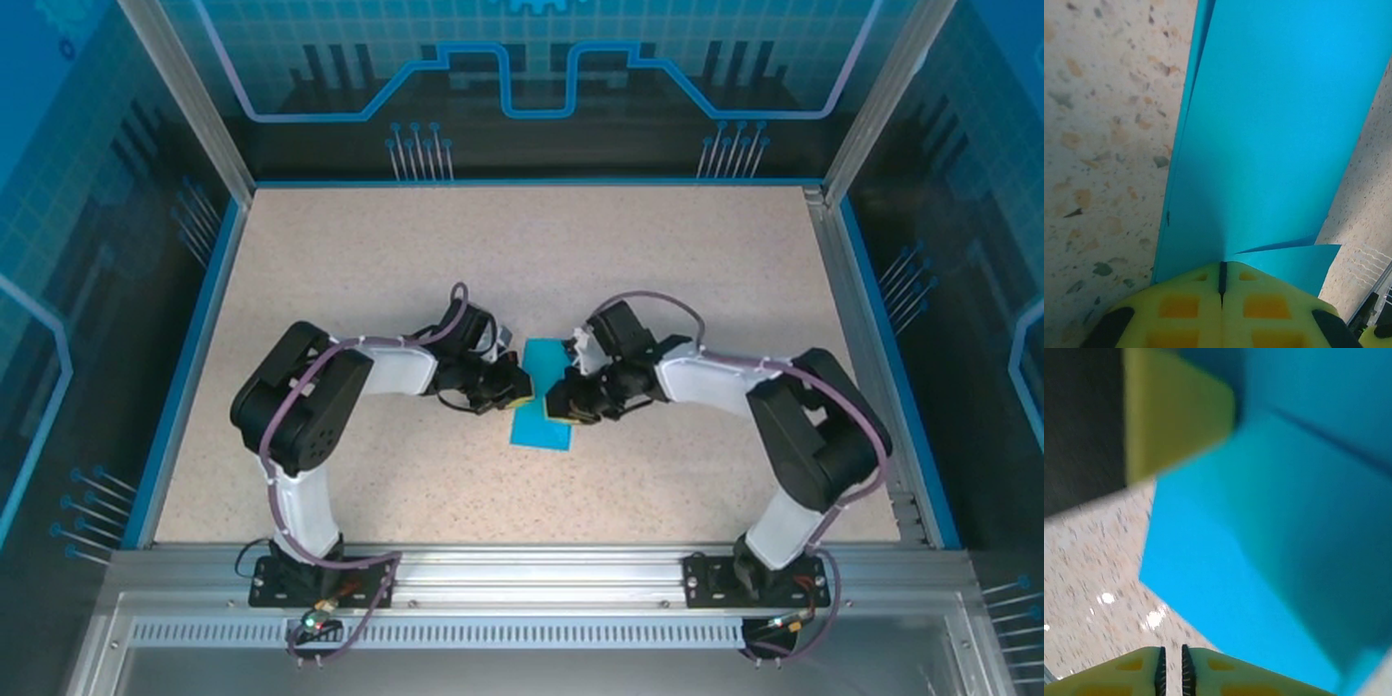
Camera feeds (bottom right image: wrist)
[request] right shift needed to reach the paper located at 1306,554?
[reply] Yes.
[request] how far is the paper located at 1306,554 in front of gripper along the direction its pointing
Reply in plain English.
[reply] The paper located at 1306,554 lies ahead of the gripper tips, along the gripper axis, by 0.9in.
